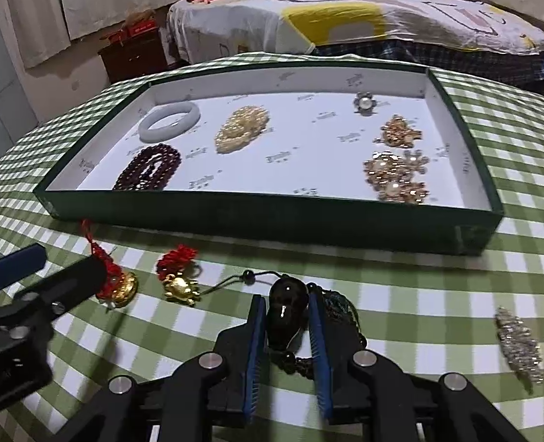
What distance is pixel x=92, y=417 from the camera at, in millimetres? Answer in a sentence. Relative to the camera, pixel x=92, y=417 sits at a depth of 48 mm.
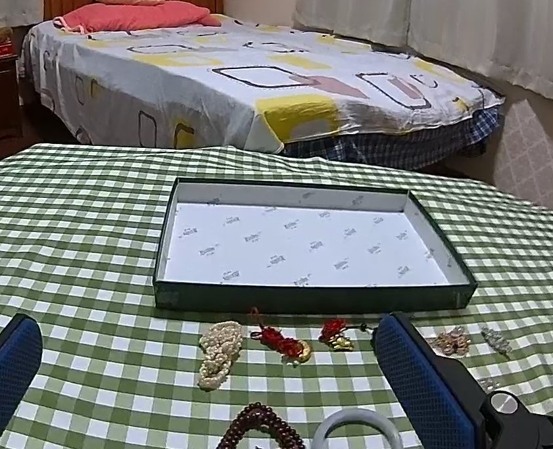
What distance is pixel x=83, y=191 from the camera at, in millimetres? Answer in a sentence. Relative to the camera, pixel x=83, y=191 sits at a depth of 523 mm.
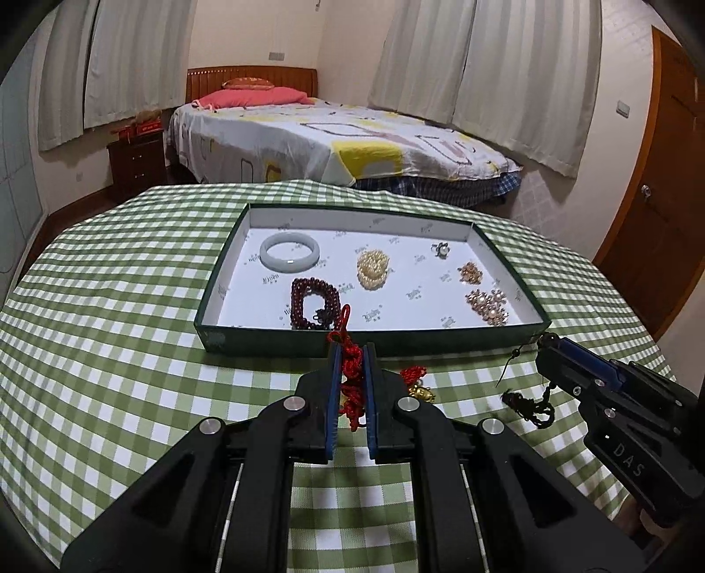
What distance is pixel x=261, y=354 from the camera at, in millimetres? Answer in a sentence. Relative to the camera, pixel x=261, y=354 sits at a depth of 198 mm.
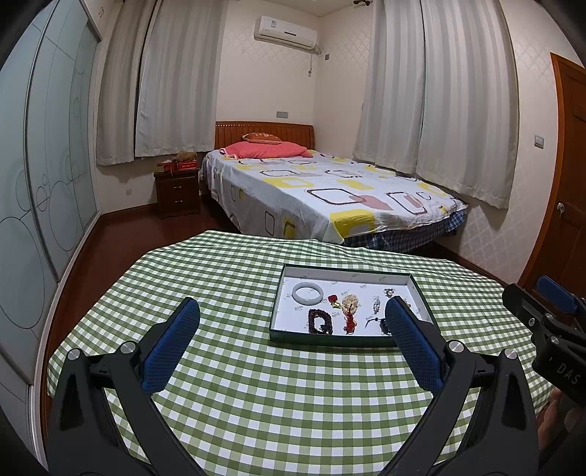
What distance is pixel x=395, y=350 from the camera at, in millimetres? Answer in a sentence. Relative to the camera, pixel x=395, y=350 sits at a depth of 353 mm.
